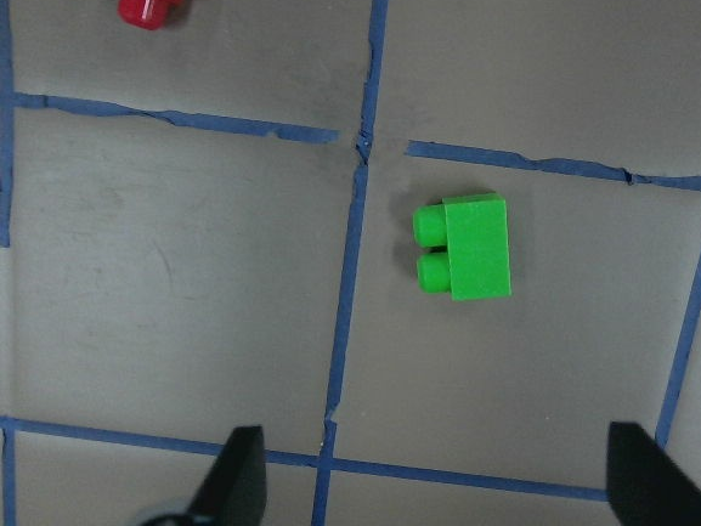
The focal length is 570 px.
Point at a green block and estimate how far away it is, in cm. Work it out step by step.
Location: (463, 228)
Edges: (458, 197), (467, 299)
Span in pixels = sqrt((467 - 458)**2 + (299 - 197)**2) = 102 px
Actual span ~ 6.5 cm
Depth = focal length * actual span / span in pixels = 570 * 6.5 / 102 = 36.3 cm
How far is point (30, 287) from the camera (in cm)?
39.8
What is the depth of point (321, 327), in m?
0.399
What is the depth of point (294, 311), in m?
0.397
